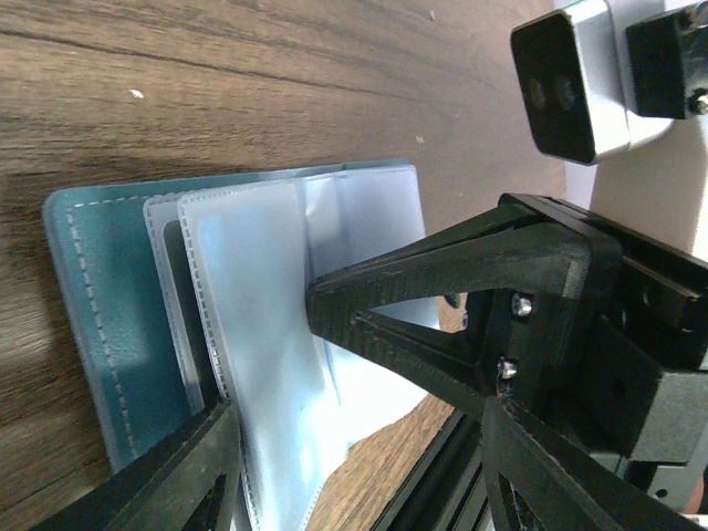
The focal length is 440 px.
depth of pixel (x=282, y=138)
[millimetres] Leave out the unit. 141
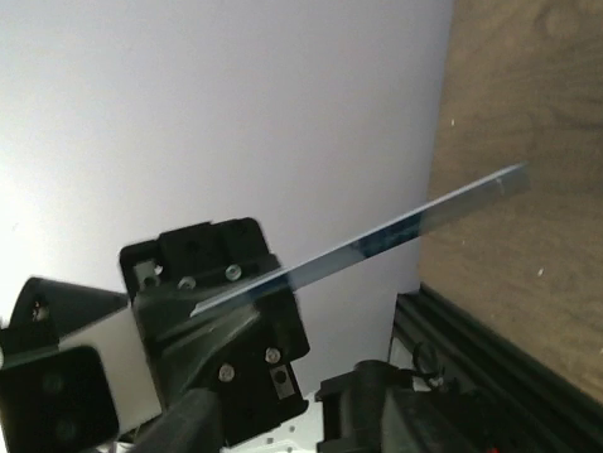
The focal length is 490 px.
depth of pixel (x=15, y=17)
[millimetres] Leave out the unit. 636
